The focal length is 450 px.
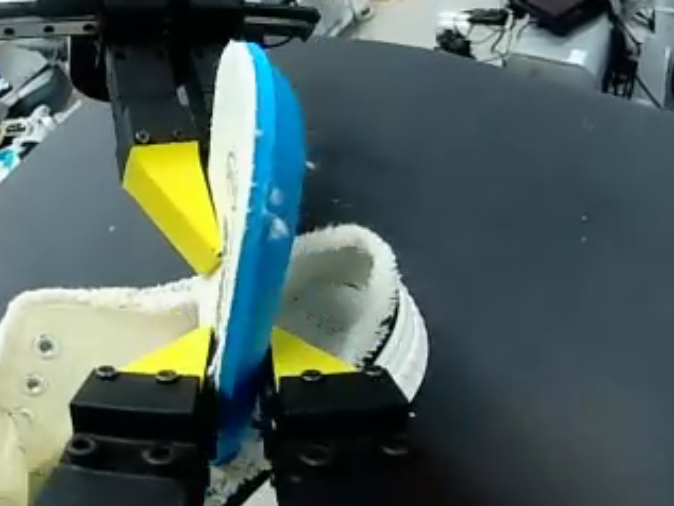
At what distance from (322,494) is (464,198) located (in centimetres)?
17.7

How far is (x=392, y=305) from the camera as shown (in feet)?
0.438

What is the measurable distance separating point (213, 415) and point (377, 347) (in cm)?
5.5

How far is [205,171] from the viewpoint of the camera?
0.408 feet

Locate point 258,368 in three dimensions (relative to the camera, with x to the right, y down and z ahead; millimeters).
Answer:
(-17, 27, 99)

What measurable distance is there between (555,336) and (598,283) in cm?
3.0

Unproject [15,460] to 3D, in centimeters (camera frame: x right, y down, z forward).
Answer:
(-11.2, 8.6, 12.4)

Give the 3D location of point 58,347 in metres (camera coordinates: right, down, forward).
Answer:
(-0.094, 0.037, 0.133)

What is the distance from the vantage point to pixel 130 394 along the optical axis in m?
0.078

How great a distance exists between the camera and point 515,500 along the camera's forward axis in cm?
13.6

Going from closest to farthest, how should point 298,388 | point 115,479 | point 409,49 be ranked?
point 115,479 → point 298,388 → point 409,49

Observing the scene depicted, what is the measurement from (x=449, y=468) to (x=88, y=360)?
13.8 cm

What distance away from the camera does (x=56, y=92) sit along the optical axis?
1266 millimetres

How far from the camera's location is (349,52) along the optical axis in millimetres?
332

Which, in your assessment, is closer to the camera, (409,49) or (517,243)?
(517,243)

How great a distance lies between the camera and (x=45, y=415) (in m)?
0.137

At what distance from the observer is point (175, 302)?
0.498 feet

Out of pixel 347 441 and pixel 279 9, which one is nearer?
pixel 347 441

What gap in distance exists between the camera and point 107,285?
0.899 feet

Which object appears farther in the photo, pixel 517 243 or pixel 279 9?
pixel 517 243

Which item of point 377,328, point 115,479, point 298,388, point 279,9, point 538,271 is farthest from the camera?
point 538,271

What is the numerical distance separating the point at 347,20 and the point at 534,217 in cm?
188.6

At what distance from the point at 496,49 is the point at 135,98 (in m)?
1.635
